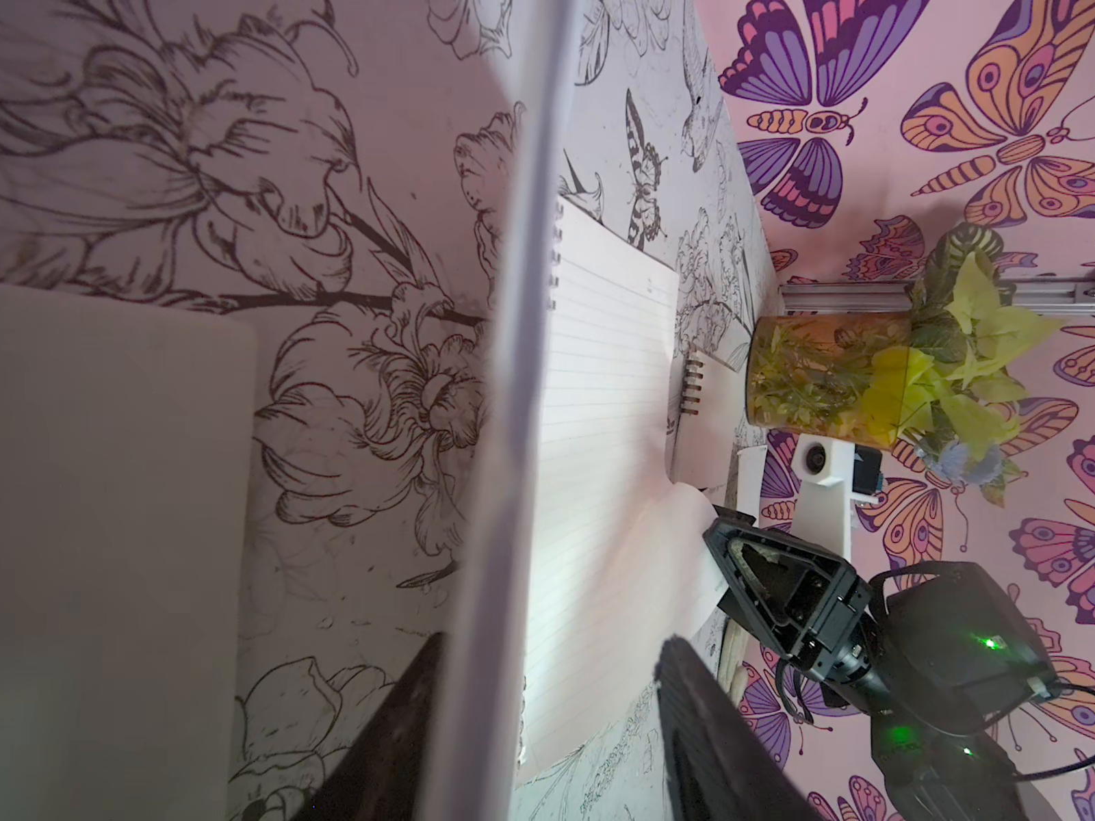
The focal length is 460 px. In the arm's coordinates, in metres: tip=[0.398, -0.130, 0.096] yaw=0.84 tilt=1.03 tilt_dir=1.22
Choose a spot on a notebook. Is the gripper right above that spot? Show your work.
Notebook: at (710, 386)
Where the gripper would land: (334, 558)
Gap right in the image ≈ 0.381 m
Gap up in the image ≈ 0.012 m
Image right, in the arm's axes = (cos(yaw), sin(yaw)) = (cos(0.84), sin(0.84)) = (0.667, 0.745)
Image up, in the arm's axes = (-sin(yaw), cos(yaw)) = (-0.745, 0.667)
Move = gap right × image right + gap up × image up = 0.381 × (0.667, 0.745) + 0.012 × (-0.745, 0.667) = (0.245, 0.292) m
New position = tip + move = (0.398, -0.130) + (0.245, 0.292) = (0.643, 0.162) m
Length of the move = √(0.245² + 0.292²) = 0.381 m
Lined up (within 0.02 m)? 0.381 ≥ 0.02, so no
